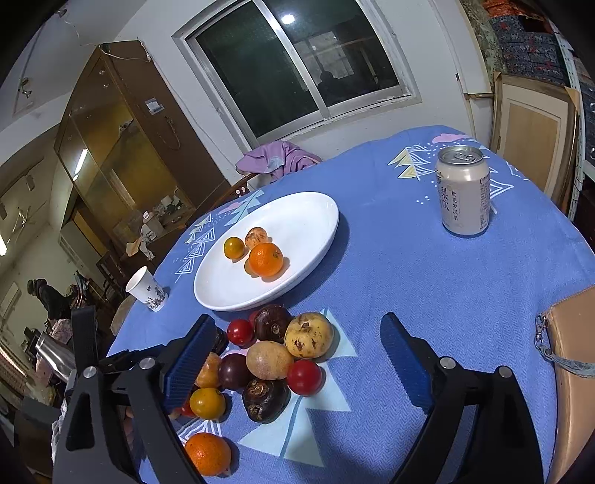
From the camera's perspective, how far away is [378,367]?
0.167 meters

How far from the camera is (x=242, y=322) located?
249mm

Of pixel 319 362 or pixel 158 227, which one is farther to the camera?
pixel 158 227

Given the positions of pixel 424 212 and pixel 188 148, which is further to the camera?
pixel 188 148

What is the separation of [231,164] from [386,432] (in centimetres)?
162.7

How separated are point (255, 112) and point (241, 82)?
24.9 cm

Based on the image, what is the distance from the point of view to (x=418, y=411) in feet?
0.405

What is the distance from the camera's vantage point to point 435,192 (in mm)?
293

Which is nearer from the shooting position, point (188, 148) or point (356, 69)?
point (356, 69)

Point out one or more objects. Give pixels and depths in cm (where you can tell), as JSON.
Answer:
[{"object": "drink can", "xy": [463, 190], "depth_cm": 17.7}, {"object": "tan pouch", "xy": [573, 372]}, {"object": "orange mandarin", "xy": [265, 259], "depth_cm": 28.8}, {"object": "white oval plate", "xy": [316, 231], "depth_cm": 34.6}, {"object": "paper cup", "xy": [146, 289], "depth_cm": 39.5}]

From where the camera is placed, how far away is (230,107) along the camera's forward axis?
4.200 feet

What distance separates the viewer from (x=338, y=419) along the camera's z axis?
0.149 meters

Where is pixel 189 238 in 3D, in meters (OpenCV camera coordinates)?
(-0.336, -0.047, 0.647)

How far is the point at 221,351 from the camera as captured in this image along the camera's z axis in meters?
0.258

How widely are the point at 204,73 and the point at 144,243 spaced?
1.240 metres

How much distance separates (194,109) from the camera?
3.905 feet

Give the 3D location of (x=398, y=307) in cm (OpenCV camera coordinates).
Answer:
(9.6, 5.1, 20.2)

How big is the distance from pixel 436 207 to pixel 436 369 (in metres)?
0.273
